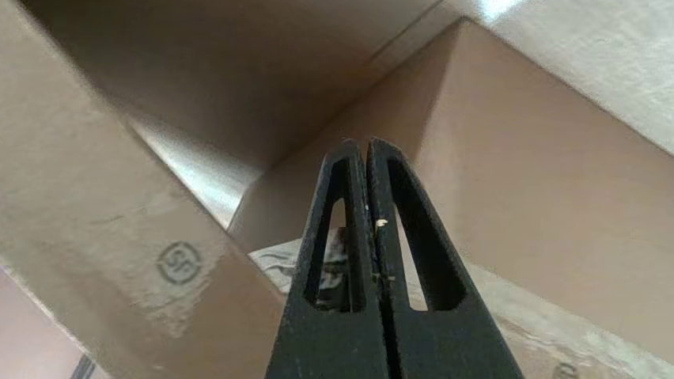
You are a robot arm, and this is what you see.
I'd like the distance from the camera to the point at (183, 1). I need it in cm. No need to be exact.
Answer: ~22 centimetres
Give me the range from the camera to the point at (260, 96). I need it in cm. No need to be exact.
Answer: ~27 centimetres
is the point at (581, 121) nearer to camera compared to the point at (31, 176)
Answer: Nope
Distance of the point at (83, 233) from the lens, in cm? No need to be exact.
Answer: ~11 centimetres
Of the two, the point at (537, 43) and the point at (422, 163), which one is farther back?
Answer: The point at (537, 43)
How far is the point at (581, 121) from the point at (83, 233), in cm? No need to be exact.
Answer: ~17 centimetres
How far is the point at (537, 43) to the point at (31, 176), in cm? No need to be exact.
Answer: ~16 centimetres
